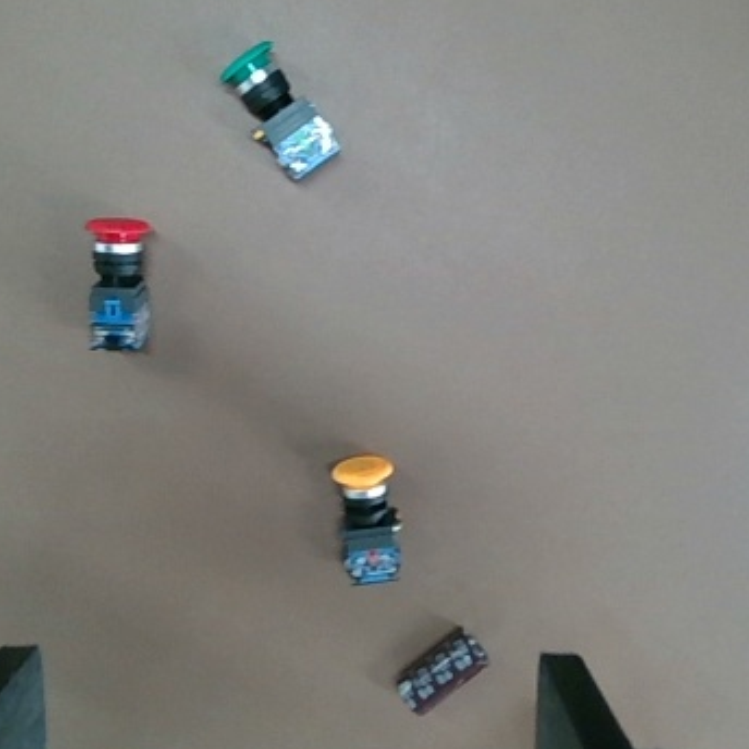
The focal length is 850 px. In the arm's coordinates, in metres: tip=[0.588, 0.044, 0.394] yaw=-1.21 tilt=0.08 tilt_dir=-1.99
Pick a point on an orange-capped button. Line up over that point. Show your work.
Orange-capped button: pixel (369, 519)
Going straight down, the gripper lands at: (297, 356)
Gap right in the picture ~ 0.043 m
Gap up in the picture ~ -0.106 m
Picture right, in the arm's axes = (cos(yaw), sin(yaw)) = (cos(-1.21), sin(-1.21)) = (0.353, -0.936)
Picture up, in the arm's axes = (-sin(yaw), cos(yaw)) = (0.936, 0.353)
Move = gap right * picture right + gap up * picture up = 0.043 * (0.353, -0.936) + (-0.106) * (0.936, 0.353) = (-0.084, -0.078) m
Target = tip + move = (0.588, 0.044) + (-0.084, -0.078) = (0.504, -0.034) m
Distance to move = sqrt((-0.084)**2 + (-0.078)**2) = 0.115 m
Lined up before the move (within 0.02 m)? 0.115 >= 0.02, so no
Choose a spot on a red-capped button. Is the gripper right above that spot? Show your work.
Red-capped button: pixel (114, 284)
Going straight down, the gripper lands at: (297, 356)
Gap right in the picture ~ -0.110 m
Gap up in the picture ~ 0.052 m
Picture right, in the arm's axes = (cos(yaw), sin(yaw)) = (cos(-1.21), sin(-1.21)) = (0.353, -0.936)
Picture up, in the arm's axes = (-sin(yaw), cos(yaw)) = (0.936, 0.353)
Move = gap right * picture right + gap up * picture up = -0.110 * (0.353, -0.936) + 0.052 * (0.936, 0.353) = (0.010, 0.121) m
Target = tip + move = (0.588, 0.044) + (0.010, 0.121) = (0.598, 0.165) m
Distance to move = sqrt(0.010**2 + 0.121**2) = 0.121 m
Lined up (within 0.02 m)? 0.121 >= 0.02, so no
